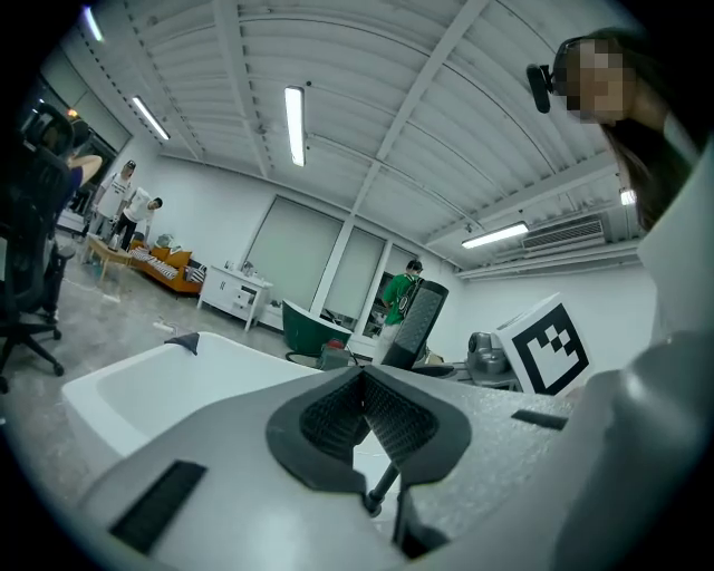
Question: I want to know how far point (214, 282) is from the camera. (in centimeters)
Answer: about 226.1 centimeters

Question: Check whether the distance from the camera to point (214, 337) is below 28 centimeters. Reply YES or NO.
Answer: NO

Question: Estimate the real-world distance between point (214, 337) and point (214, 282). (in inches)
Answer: about 89.4 inches

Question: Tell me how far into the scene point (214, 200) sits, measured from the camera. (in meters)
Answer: about 2.716 meters

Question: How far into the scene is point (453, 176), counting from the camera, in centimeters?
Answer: about 182.2 centimeters

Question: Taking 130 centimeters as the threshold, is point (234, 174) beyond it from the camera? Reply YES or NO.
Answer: YES

